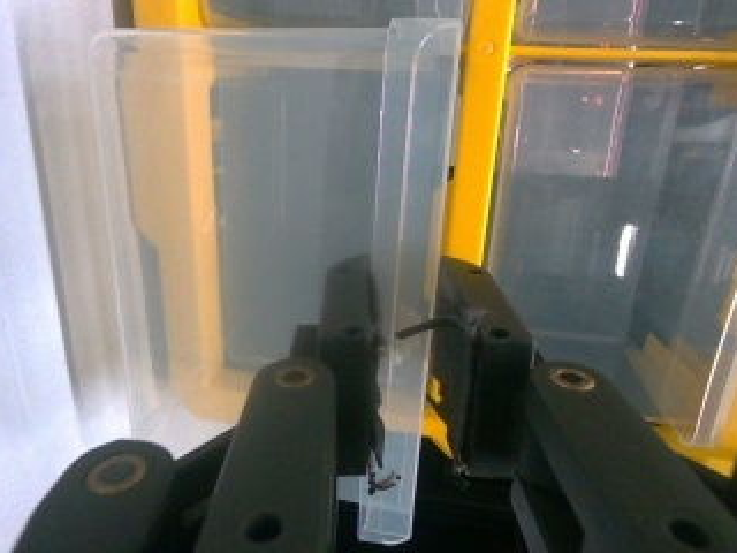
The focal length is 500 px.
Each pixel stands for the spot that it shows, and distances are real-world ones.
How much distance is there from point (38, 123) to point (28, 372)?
0.220 feet

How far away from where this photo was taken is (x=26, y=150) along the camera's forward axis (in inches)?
4.91

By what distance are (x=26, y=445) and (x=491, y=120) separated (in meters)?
0.162

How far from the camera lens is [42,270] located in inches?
5.31

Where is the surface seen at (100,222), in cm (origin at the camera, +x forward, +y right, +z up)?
(15.5, -8.5, 1.7)

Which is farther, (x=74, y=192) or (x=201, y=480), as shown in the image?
(x=74, y=192)

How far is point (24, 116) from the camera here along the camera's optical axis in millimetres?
123

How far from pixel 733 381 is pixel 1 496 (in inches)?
8.56

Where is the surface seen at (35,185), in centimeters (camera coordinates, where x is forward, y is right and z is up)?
(12.9, -8.8, 2.4)

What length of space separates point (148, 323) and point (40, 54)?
3.49 inches

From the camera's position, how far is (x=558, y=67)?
0.502 ft

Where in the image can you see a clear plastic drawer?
(259, 194)

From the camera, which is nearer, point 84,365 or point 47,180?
point 47,180

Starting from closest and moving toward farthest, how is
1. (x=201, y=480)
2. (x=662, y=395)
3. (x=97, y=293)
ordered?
(x=201, y=480) → (x=97, y=293) → (x=662, y=395)

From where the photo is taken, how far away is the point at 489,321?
0.267 ft

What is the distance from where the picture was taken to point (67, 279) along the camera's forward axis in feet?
0.476

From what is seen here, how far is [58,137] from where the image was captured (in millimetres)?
135

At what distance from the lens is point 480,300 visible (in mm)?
89
